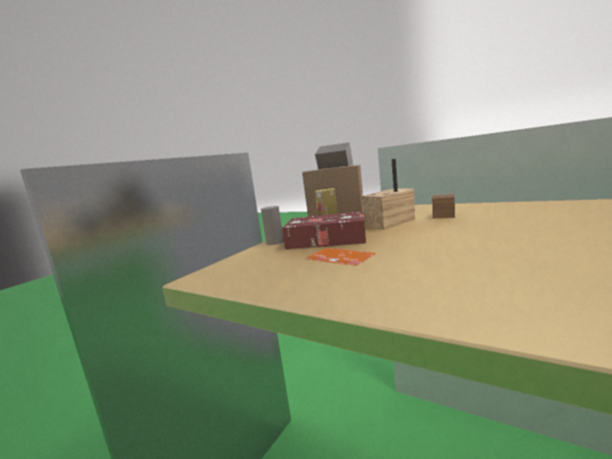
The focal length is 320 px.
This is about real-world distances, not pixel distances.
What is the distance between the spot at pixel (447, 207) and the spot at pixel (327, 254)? 10.6 inches
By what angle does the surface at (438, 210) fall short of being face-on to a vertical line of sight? 90°
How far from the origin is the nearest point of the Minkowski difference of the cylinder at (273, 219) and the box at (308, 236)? 0.6 inches
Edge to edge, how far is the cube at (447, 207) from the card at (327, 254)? 8.5 inches
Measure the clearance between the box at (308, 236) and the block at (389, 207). 1.0 inches
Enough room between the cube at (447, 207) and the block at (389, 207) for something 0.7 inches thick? yep
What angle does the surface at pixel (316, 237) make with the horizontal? 90°
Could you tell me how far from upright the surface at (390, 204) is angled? 0°
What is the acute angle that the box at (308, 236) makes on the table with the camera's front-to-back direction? 79°
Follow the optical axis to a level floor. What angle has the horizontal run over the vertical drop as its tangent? 78°
